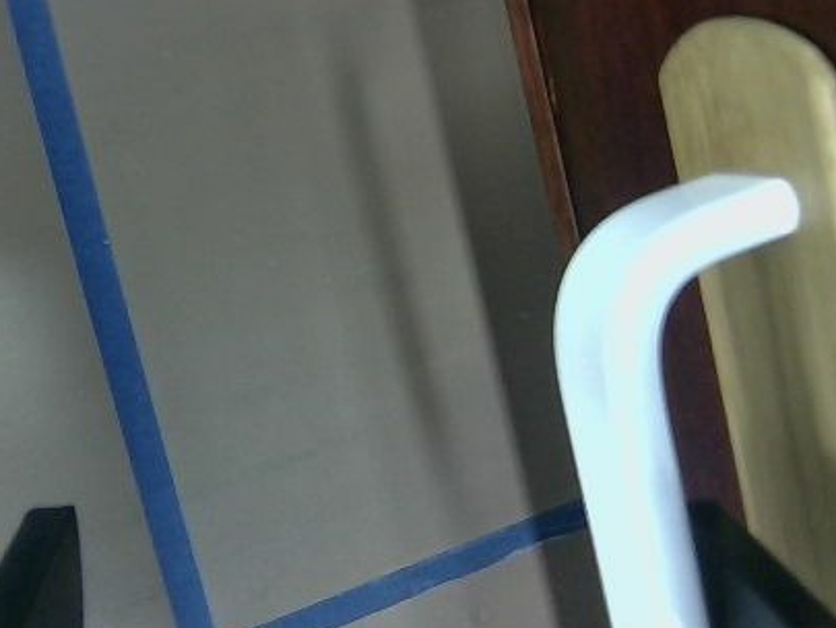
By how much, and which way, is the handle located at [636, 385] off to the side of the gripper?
right: 0.036 meters

